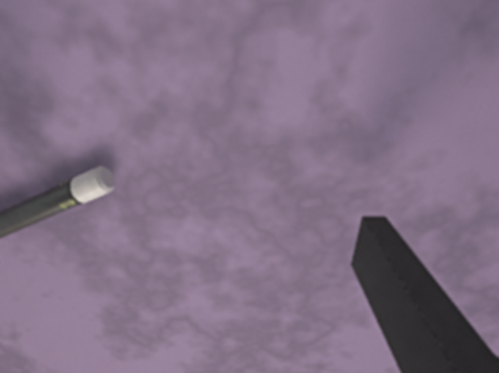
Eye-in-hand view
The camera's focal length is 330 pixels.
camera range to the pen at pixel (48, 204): 4.2 in
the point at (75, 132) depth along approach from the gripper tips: 0.9 in
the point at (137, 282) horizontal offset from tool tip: 0.8 in to the left
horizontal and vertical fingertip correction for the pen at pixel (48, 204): 1.7 in to the left, 0.1 in up
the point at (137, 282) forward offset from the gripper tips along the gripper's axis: 1.0 in
